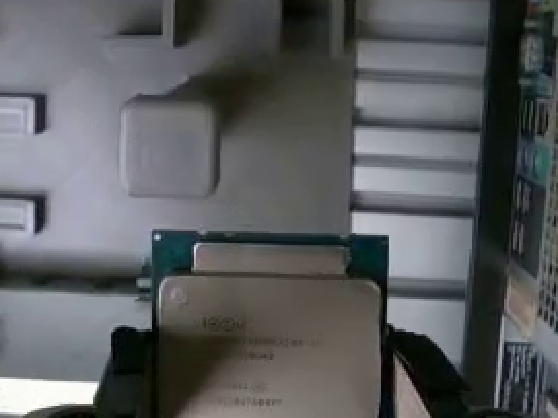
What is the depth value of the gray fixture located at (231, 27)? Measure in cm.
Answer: Approximately 35.8 centimeters
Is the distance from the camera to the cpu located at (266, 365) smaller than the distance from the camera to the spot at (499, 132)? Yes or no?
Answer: Yes
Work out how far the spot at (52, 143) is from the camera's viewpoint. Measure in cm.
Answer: Approximately 36.5 centimeters
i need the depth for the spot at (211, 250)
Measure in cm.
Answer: Approximately 14.9 centimeters
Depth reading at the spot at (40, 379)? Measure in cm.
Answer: Approximately 38.8 centimeters
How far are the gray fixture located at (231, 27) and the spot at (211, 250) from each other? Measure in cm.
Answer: Approximately 22.8 centimeters
